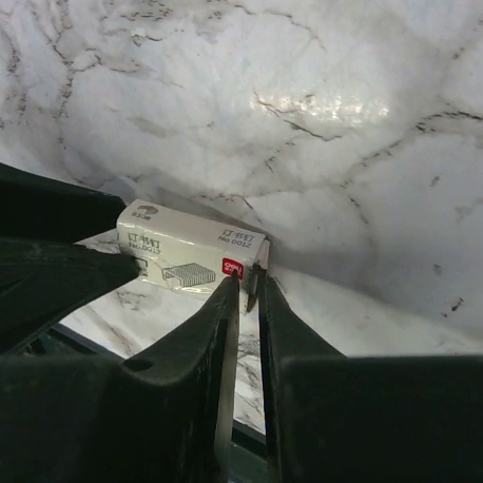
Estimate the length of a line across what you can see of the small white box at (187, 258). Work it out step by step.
Physical size ≈ 3.2 cm
Edges: (178, 291), (200, 217)
Size in the image = √((200 − 178)² + (291 − 217)²) = 77 px
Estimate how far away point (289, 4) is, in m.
0.11
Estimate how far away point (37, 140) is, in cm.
20.9
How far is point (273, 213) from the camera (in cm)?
14.9
